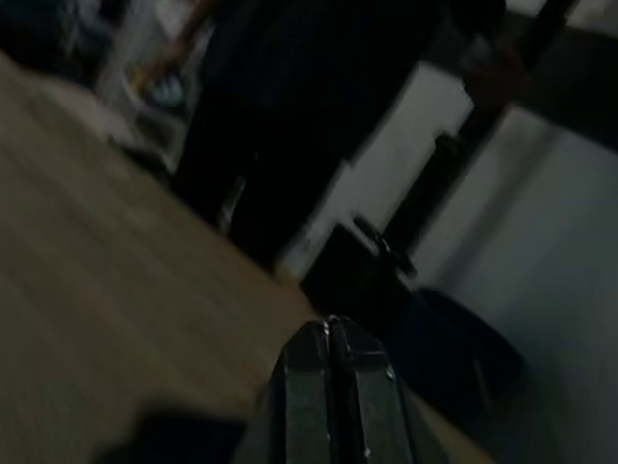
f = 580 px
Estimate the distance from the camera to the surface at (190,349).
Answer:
roughly 36.3 centimeters
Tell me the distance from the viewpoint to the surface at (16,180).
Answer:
roughly 43.9 centimeters
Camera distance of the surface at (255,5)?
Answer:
roughly 106.6 centimeters
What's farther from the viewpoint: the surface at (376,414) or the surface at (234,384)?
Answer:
the surface at (234,384)
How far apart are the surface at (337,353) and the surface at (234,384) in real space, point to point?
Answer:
roughly 28.0 centimeters
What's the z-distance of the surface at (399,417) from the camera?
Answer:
roughly 7.9 centimeters
